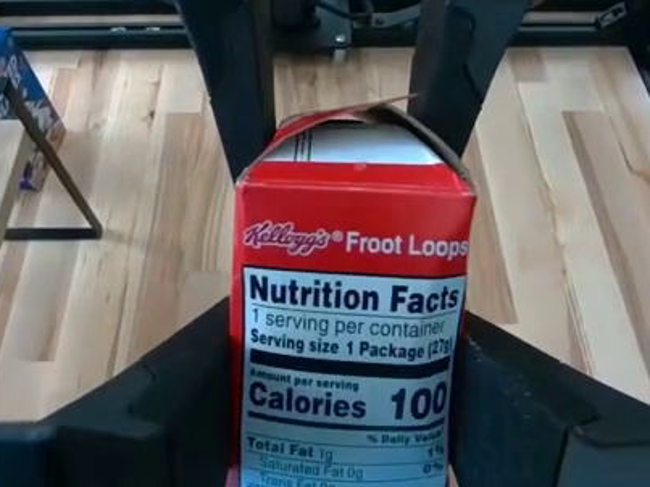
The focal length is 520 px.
Q: From the camera, how far is the spot at pixel (342, 457)?
A: Roughly 8.7 cm from the viewpoint.
Q: How far into the scene is the spot at pixel (404, 283), counting from the camera?
A: Its depth is about 8.0 cm.
Q: Tell me the distance from the camera to the spot at pixel (383, 360).
A: I'd say 8.3 cm.
Q: Between the spot at pixel (342, 457) and the spot at pixel (286, 450), how far is it?
A: Close to 0.9 cm.
Q: how far away is the spot at pixel (420, 149) from the camera in this shot
A: Estimated at 8.9 cm.
Q: Identify whichever of the spot at pixel (70, 210) and the spot at pixel (286, 450) lies farther from the camera.
A: It would be the spot at pixel (70, 210).
Q: Depth of the spot at pixel (171, 242) from the viewer?
A: 43.7 cm, roughly.
Q: How far is it from the spot at pixel (171, 242) over to the spot at pixel (70, 210)?
A: About 9.9 cm apart.
